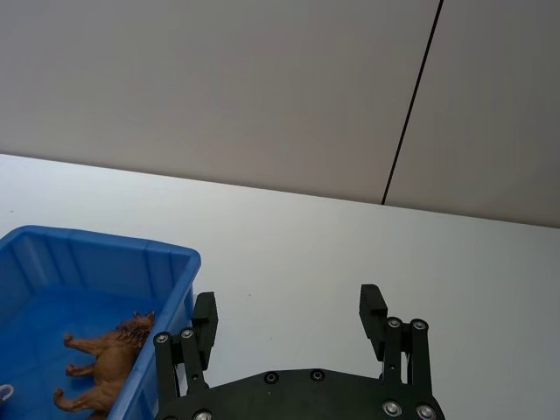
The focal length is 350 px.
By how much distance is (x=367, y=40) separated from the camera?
418 mm

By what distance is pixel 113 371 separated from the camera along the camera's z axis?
0.263 meters

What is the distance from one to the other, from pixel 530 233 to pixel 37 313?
0.631 m

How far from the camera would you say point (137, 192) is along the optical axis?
50.9 centimetres

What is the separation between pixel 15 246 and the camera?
0.311 meters

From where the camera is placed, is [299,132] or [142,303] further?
[299,132]

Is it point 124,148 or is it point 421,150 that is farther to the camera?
point 124,148

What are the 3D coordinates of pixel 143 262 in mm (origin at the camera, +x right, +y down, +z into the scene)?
(-127, 48, 322)

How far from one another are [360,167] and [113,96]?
376mm

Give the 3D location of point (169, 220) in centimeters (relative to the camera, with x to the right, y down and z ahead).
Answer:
(-14.7, 1.3, 46.3)

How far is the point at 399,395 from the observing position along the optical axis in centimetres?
10.5

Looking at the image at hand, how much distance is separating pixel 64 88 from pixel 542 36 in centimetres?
62.4

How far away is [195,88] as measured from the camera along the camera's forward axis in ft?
1.566

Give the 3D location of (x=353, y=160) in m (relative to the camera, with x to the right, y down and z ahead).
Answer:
(0.110, -0.073, 0.508)

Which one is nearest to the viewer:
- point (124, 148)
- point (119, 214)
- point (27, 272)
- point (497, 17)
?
point (27, 272)

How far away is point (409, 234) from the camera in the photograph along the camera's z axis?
0.482 metres

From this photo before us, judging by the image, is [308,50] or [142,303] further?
[308,50]

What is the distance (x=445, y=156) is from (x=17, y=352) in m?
0.537

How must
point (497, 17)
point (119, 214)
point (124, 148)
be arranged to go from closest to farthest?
point (497, 17), point (119, 214), point (124, 148)

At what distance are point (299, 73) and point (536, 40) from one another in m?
0.275

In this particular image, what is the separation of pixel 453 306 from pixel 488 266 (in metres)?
0.102

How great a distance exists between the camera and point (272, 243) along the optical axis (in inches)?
17.48

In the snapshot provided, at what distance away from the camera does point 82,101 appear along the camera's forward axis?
508 millimetres
